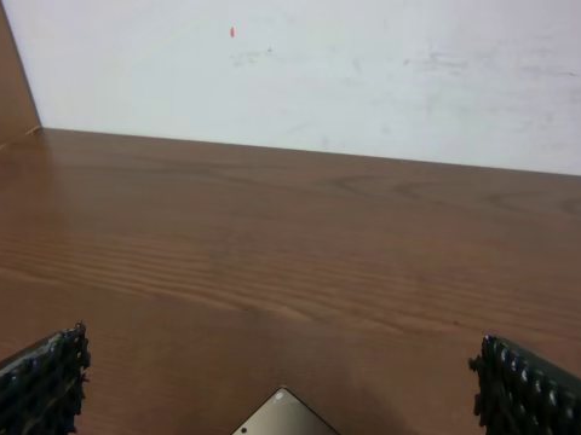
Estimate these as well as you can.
Less than 100 centimetres from the camera: is that where the white wall seen at column 384, row 73 is? (Y/N)
Y
How far does the white wall seen at column 384, row 73 sit from point column 23, row 155?
54.5 centimetres
How far from the camera would you say point column 309, row 347 is?
30.0 centimetres
